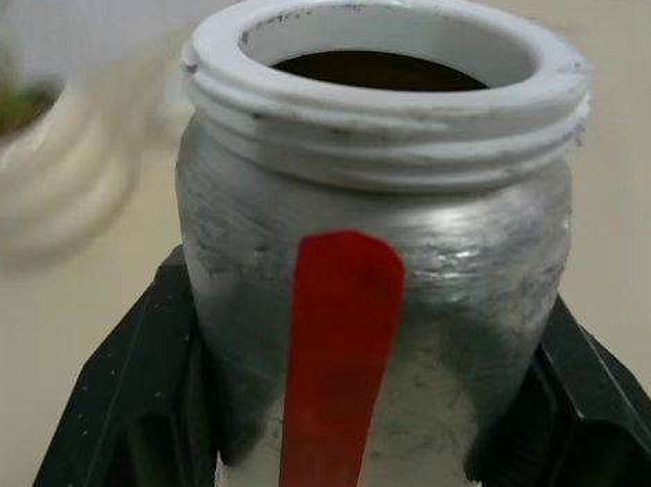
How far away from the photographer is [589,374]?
0.07 meters

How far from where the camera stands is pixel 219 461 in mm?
79

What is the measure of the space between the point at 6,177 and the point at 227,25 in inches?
12.79

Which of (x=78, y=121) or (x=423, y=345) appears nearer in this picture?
(x=423, y=345)

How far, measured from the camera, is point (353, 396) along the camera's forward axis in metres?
0.06

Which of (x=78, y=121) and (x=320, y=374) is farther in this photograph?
(x=78, y=121)

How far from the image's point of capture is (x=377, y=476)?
67 millimetres

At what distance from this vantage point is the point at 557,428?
0.06 metres

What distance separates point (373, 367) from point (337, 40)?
0.131 ft

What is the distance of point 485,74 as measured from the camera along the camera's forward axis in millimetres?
66

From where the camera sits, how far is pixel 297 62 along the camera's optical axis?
6.8 centimetres

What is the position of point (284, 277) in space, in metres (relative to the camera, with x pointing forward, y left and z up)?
(0.055, 0.004, -0.003)

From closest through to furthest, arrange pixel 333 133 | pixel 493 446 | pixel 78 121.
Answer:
pixel 333 133 < pixel 493 446 < pixel 78 121

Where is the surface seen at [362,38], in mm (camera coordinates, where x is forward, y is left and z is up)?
(68, -5, 26)

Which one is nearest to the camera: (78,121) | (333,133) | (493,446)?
(333,133)

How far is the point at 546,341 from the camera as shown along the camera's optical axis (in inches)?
2.69

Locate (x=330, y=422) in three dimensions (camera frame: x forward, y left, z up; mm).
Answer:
(61, 0, -20)

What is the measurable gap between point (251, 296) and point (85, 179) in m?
0.33

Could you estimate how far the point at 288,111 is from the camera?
50mm

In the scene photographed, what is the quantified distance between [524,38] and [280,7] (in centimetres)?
2.9

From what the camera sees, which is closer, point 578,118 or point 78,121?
point 578,118
